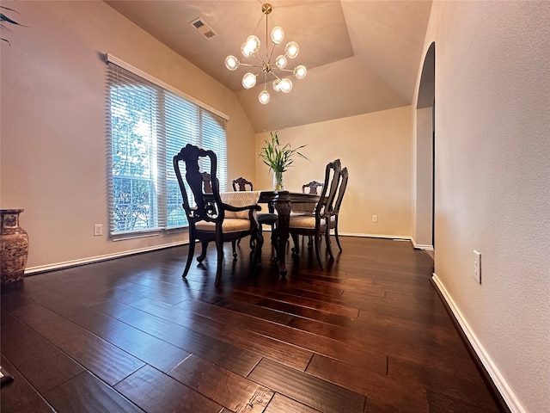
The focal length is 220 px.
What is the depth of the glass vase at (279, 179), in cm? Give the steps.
Opposite edges: (278, 171), (278, 191)
Real span ≈ 21.8 cm
Apparent span = 191 − 171 = 20 px
Depth = focal length × real span / apparent span = 220 × 21.8 / 20 = 239.8 cm
